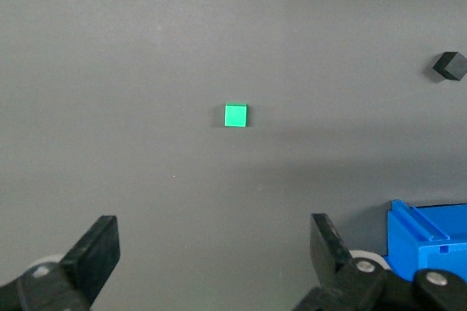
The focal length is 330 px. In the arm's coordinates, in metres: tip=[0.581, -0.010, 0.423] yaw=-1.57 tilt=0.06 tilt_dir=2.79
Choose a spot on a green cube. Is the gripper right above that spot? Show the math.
Green cube: at (235, 116)
Going straight down, the gripper lands at: (235, 114)
Offset right in the image: about 0.000 m
Offset up in the image: about -0.004 m
Image right, in the arm's axes = (cos(yaw), sin(yaw)) = (cos(-1.57), sin(-1.57)) = (0.001, -1.000)
Image up, in the arm's axes = (-sin(yaw), cos(yaw)) = (1.000, 0.001)
Move = offset right * image right + offset up * image up = 0.000 * (0.001, -1.000) + (-0.004) * (1.000, 0.001) = (-0.004, 0.000) m
Goal = tip + move = (0.581, -0.010) + (-0.004, 0.000) = (0.577, -0.010) m
Distance to move = sqrt((-0.004)^2 + 0.000^2) = 0.004 m
Lined up (within 0.02 m)? 0.004 < 0.02, so yes
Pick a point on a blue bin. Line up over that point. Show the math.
Blue bin: at (436, 240)
Going straight down, the gripper lands at: (235, 114)
Offset right in the image: about 0.284 m
Offset up in the image: about -0.167 m
Image right, in the arm's axes = (cos(yaw), sin(yaw)) = (cos(-1.57), sin(-1.57)) = (0.001, -1.000)
Image up, in the arm's axes = (-sin(yaw), cos(yaw)) = (1.000, 0.001)
Move = offset right * image right + offset up * image up = 0.284 * (0.001, -1.000) + (-0.167) * (1.000, 0.001) = (-0.167, -0.284) m
Goal = tip + move = (0.581, -0.010) + (-0.167, -0.284) = (0.414, -0.294) m
Distance to move = sqrt((-0.167)^2 + (-0.284)^2) = 0.329 m
Lined up already (within 0.02 m)? 0.329 >= 0.02, so no
